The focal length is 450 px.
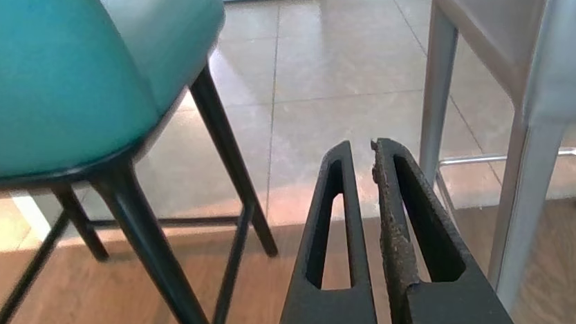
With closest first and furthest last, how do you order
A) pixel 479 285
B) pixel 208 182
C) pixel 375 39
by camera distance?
pixel 479 285 < pixel 208 182 < pixel 375 39

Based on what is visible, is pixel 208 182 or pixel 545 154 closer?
pixel 545 154

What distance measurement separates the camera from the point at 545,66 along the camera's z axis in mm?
378

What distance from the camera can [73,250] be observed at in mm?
1135

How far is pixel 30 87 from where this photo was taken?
1.169 feet

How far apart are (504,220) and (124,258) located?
2.900 feet

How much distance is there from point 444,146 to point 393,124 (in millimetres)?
194

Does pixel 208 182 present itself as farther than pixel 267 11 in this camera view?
No

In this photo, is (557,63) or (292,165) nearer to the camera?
(557,63)

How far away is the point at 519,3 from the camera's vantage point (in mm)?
553

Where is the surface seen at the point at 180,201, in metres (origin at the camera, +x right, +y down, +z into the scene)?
(-0.282, 0.106, 1.229)

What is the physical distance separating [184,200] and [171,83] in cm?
78.1

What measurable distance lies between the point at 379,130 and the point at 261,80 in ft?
1.900

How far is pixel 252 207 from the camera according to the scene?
3.059 ft

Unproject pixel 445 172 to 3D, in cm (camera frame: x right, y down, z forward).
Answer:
(43.8, 2.8, 118.8)

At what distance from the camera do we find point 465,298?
2.81 inches

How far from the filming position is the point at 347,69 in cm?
174.2

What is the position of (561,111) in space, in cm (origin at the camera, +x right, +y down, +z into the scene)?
(26.5, -4.9, 40.3)

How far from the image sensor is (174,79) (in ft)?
1.622

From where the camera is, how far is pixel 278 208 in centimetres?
116.4

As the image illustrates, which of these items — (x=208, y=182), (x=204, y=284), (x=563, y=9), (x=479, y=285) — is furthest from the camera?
(x=208, y=182)

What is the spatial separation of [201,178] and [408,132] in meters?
0.634

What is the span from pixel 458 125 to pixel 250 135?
0.662m
